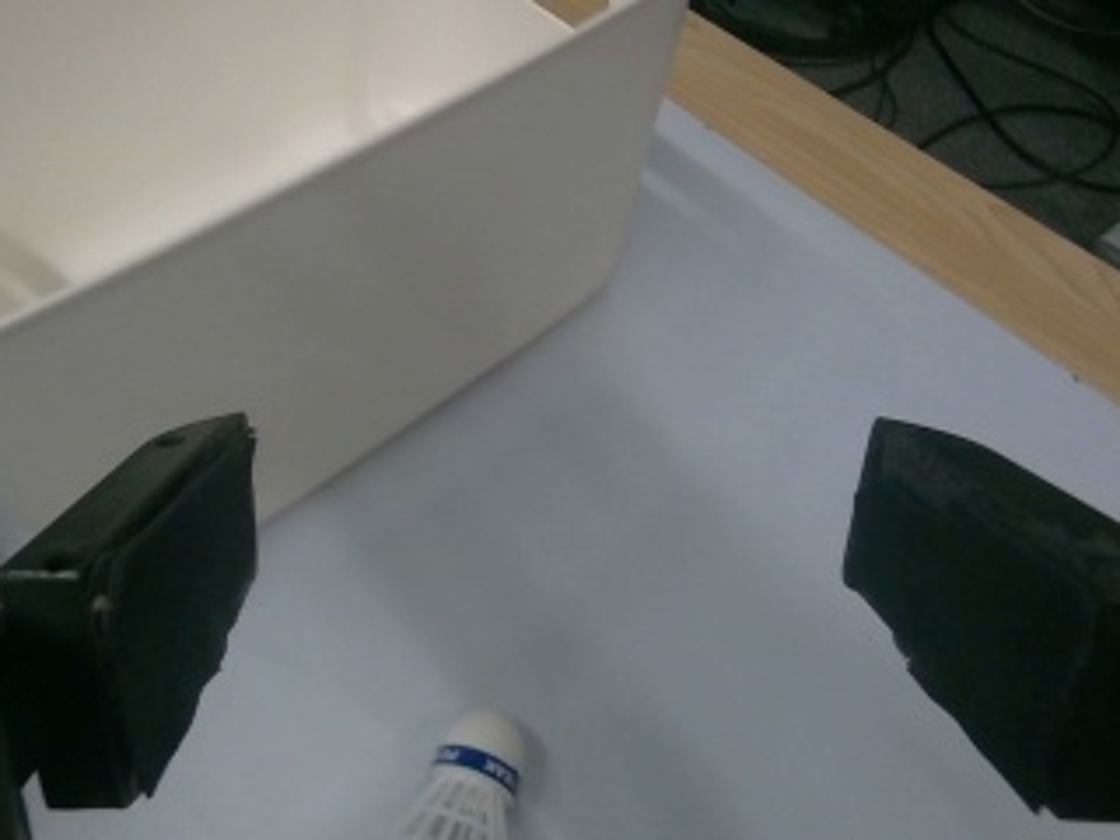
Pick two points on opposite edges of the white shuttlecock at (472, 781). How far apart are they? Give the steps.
True span ≈ 2.5 cm
Edges: (432, 772), (517, 792)
Span in pixels = sqrt((517 - 432)^2 + (792 - 772)^2) = 87 px
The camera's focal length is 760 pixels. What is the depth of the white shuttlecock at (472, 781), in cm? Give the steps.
Distance from the camera = focal length * true span / span in pixels = 760 * 2.5 / 87 = 21.8 cm
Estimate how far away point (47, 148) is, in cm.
30.1
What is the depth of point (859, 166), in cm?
40.4
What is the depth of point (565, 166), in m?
0.227
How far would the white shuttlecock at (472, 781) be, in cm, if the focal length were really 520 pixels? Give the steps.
Distance from the camera = focal length * true span / span in pixels = 520 * 2.5 / 87 = 14.9 cm
